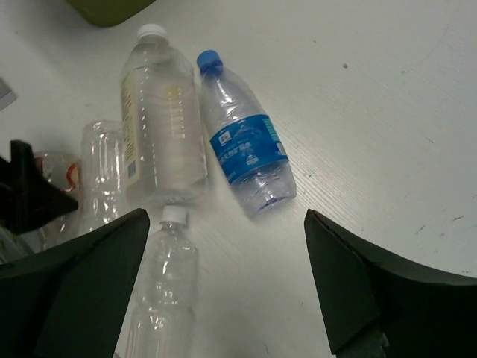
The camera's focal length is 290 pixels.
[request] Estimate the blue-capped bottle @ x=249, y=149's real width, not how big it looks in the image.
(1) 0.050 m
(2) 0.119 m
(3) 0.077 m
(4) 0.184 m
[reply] (3) 0.077 m
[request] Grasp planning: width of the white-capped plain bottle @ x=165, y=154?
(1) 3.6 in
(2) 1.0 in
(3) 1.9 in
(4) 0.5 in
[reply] (1) 3.6 in
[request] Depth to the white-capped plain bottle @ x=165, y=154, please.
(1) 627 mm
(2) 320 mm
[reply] (2) 320 mm
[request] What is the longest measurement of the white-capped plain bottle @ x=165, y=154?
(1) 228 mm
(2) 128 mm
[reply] (1) 228 mm
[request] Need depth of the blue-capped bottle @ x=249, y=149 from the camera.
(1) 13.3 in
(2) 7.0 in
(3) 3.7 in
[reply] (1) 13.3 in
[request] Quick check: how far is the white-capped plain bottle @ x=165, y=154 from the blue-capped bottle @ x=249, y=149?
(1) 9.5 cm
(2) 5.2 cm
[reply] (1) 9.5 cm
